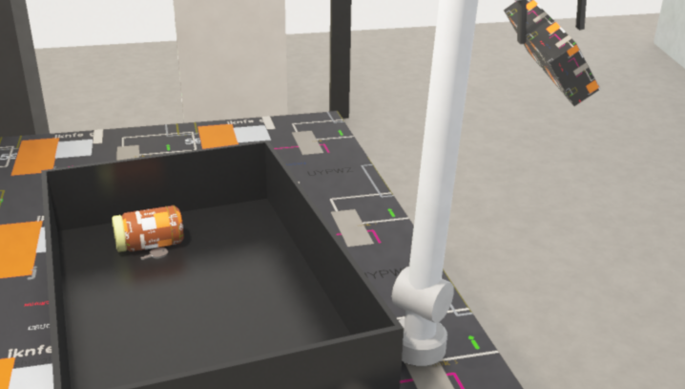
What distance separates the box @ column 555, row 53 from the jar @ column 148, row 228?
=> 69.0 cm.
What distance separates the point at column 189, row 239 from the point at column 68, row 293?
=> 23.1 cm.
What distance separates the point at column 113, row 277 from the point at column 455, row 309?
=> 54.2 cm.
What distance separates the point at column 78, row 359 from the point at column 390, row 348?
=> 43.3 cm.
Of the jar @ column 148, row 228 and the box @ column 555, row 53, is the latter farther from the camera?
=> No.
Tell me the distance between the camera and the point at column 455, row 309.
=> 114.6 cm.
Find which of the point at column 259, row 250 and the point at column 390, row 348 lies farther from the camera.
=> The point at column 259, row 250.
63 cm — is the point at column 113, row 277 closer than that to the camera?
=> No.
